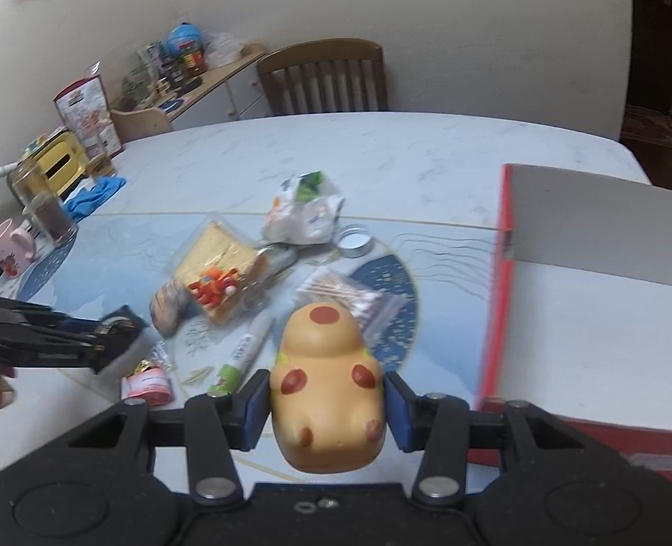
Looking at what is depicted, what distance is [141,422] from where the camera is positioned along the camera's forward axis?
0.075 m

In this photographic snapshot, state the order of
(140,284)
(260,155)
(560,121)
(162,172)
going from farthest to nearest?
(560,121)
(162,172)
(260,155)
(140,284)

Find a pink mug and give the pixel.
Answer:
[12, 246]

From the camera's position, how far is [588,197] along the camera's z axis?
0.262 meters

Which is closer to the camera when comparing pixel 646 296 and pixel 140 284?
pixel 646 296

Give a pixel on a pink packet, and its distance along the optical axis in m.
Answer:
[149, 383], 0.298 m

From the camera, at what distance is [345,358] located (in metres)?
0.128

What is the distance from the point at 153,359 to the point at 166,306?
5.5 cm

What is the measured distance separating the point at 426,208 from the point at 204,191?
34.2 cm

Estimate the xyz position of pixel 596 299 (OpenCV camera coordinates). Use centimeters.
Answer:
(23.9, 2.1, 28.8)

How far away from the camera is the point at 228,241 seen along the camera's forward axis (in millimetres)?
379

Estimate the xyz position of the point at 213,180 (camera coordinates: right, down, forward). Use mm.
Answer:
(-197, -151, 581)

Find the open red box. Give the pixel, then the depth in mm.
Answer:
(608, 341), 258 mm

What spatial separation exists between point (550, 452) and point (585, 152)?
0.555 m

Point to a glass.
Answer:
[50, 218]

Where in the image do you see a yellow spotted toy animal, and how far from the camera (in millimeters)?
[330, 391], 118 millimeters

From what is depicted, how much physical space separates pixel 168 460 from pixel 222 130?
25.92 inches

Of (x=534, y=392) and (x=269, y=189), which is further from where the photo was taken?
(x=269, y=189)

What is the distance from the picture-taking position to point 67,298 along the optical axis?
457 mm

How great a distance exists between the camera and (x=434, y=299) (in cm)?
33.4

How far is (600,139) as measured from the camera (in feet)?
1.551

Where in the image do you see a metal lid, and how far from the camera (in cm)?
(355,241), 39.1 cm

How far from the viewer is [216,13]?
1109mm
